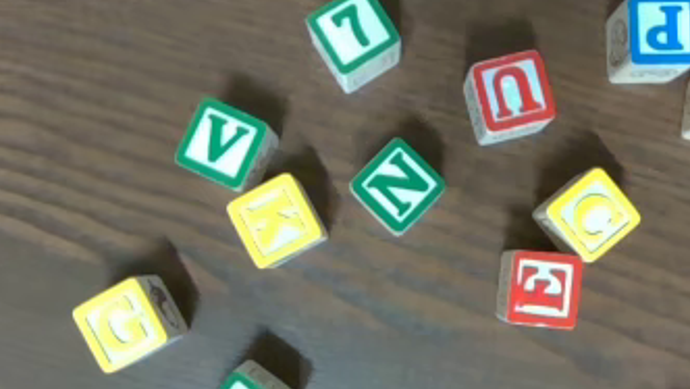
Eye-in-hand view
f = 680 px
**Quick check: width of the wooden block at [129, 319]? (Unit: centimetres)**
3.7cm

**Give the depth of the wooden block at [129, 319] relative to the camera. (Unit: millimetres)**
274mm

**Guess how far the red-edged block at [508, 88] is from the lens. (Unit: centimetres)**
28.1cm

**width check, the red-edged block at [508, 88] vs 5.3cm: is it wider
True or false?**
False

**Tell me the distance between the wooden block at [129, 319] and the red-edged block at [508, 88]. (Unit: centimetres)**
18.2cm

